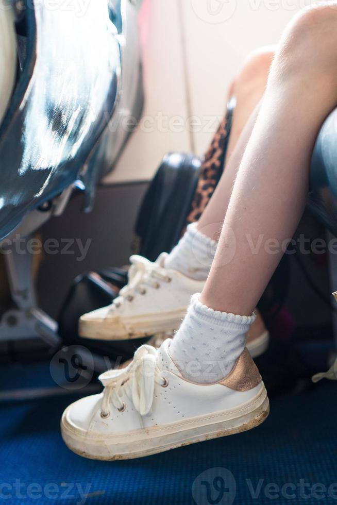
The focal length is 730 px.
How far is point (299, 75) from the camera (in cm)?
65.7
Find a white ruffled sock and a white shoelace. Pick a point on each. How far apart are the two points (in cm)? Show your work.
White ruffled sock: pixel (208, 342), depth ≈ 68.3 cm
White shoelace: pixel (133, 382), depth ≈ 70.9 cm
Difference in the image plane ≈ 8.3 cm
Depth difference = 70.9 - 68.3 = 2.6 cm
Total distance = √(difference in the image plane² + depth difference²) = √(8.3² + 2.6²) = 8.7 cm
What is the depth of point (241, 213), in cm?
66.9
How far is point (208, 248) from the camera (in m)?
0.817
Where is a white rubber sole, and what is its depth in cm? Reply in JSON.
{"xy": [166, 433], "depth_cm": 69.6}
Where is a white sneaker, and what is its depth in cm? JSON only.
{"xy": [161, 407], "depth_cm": 70.1}
